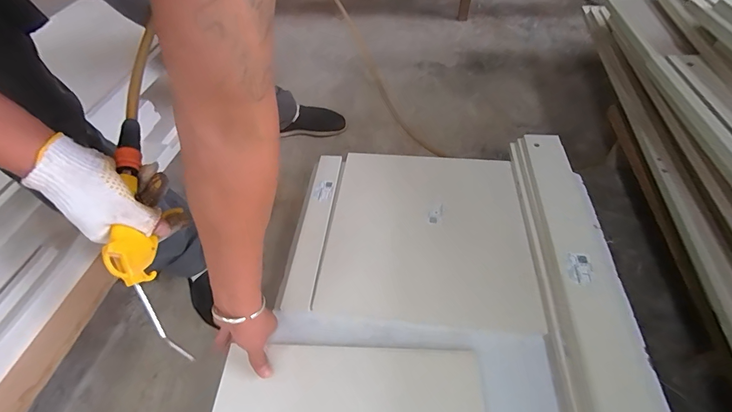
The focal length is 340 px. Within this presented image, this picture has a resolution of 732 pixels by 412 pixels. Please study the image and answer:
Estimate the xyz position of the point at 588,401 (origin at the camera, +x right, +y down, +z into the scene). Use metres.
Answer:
(0.290, 0.254, 0.443)

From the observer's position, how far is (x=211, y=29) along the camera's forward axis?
0.234 m

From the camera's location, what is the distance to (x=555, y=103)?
3.525 ft

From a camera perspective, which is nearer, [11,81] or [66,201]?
[66,201]

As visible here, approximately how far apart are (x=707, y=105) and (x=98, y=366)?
1.148 meters

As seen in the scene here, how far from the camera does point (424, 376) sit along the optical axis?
1.698 feet

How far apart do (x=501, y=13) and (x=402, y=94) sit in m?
0.661

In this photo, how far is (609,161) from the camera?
2.864 ft

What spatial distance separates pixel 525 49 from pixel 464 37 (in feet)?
0.800

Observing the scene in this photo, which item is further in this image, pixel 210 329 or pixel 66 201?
pixel 210 329

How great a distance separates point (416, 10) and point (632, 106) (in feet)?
3.206

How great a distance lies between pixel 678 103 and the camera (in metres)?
0.607

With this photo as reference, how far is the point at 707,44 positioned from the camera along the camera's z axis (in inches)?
23.26

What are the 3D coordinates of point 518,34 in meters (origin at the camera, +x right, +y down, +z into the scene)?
(0.590, -0.664, 1.313)

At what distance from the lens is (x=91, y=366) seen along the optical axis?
2.119ft

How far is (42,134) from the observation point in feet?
1.095

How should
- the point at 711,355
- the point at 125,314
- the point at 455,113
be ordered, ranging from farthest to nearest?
the point at 455,113, the point at 125,314, the point at 711,355

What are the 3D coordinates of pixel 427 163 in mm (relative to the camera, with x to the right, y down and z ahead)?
(138, -96, 767)

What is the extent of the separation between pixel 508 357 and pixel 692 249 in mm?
379

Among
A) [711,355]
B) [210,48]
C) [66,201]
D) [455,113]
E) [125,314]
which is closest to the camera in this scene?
[210,48]

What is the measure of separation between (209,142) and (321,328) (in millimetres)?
363

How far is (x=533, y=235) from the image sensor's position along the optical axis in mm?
610

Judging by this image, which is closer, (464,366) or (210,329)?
(464,366)
